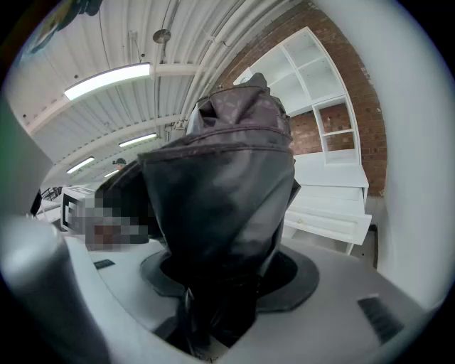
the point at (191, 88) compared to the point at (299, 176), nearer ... The point at (299, 176)
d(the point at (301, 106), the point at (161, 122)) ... 11.8 feet
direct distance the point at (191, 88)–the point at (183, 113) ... 3.3 feet
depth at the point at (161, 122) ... 8.9 feet
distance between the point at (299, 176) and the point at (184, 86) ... 9.4 feet
